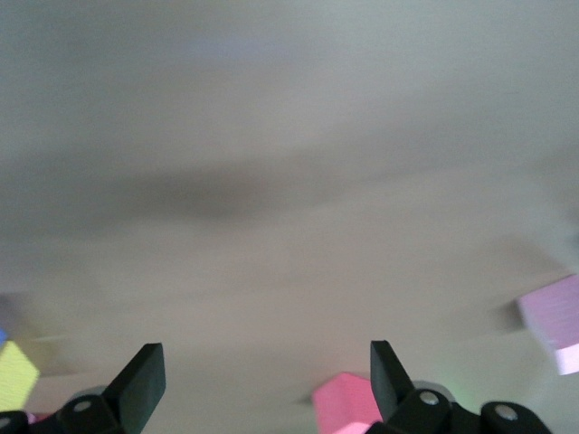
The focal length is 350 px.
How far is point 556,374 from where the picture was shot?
19.40 inches

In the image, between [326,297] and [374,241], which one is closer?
[374,241]

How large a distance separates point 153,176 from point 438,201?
0.710ft

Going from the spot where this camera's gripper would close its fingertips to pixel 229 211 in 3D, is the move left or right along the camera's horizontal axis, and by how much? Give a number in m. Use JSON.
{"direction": "left", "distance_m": 0.036}

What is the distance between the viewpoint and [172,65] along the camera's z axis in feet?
0.65

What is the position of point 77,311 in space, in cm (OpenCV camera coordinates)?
(-19.4, 8.4, 31.4)

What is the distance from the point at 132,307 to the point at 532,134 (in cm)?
35.6

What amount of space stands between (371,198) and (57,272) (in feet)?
0.85

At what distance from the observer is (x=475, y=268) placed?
0.33 meters

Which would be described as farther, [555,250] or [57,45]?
[555,250]

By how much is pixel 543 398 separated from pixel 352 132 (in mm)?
569

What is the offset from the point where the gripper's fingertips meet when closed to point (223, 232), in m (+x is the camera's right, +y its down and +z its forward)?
(-0.043, -0.048, 0.112)

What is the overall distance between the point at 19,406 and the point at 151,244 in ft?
0.73

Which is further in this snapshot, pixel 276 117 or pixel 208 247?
pixel 208 247

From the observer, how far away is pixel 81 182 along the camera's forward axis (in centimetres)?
23.7

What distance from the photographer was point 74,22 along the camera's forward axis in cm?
18.1

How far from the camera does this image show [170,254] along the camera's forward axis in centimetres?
28.4

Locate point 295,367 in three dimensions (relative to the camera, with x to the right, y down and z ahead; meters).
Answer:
(0.004, 0.174, 0.408)

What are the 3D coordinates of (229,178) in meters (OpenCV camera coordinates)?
(-0.044, -0.028, 0.248)

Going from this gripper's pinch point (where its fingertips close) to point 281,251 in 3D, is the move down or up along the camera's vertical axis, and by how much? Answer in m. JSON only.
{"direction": "up", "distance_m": 0.032}

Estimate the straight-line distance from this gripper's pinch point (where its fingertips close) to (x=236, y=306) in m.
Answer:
0.17

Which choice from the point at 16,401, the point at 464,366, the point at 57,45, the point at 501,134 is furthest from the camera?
the point at 464,366

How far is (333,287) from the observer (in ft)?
1.08

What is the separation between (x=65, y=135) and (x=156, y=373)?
0.16m

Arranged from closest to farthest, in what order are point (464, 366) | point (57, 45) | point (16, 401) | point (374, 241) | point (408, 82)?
1. point (57, 45)
2. point (408, 82)
3. point (374, 241)
4. point (16, 401)
5. point (464, 366)

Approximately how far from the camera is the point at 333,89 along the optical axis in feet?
0.71

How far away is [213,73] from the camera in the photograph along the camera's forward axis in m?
0.20
